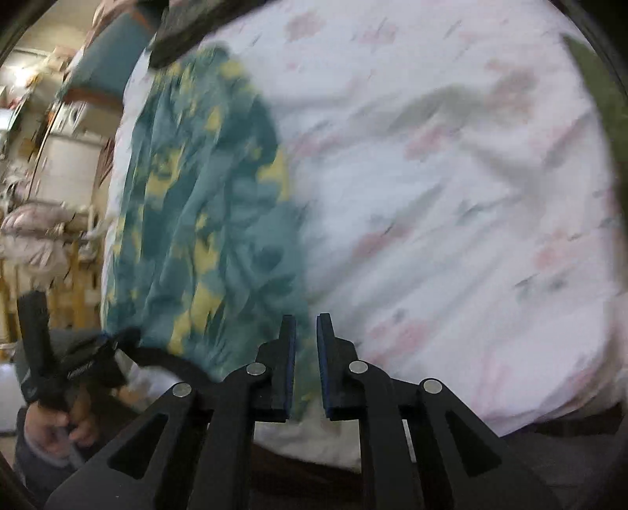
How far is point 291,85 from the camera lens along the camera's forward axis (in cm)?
18.9

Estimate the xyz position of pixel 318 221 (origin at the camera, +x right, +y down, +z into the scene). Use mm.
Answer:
(10, -28, 171)

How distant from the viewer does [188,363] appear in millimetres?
185

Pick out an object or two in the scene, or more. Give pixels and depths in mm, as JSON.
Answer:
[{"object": "floral sheet", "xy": [451, 196], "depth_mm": 128}]

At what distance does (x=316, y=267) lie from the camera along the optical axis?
0.170 metres

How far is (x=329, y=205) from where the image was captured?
0.168 meters

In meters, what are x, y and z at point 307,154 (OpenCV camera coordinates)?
(0.002, -0.084, 0.180)

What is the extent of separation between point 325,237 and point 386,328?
0.243ft

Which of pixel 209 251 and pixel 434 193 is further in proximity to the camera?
pixel 209 251

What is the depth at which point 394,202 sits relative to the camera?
0.482ft

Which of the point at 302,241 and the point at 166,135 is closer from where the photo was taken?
the point at 302,241

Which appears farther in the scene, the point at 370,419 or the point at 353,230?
the point at 353,230

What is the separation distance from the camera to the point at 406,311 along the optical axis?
14.1 centimetres

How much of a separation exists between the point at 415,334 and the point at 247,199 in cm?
15.0

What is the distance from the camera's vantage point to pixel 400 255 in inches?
5.70

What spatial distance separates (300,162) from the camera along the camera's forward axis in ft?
0.596

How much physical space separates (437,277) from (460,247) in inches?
0.95

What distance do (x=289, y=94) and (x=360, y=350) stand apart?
226mm
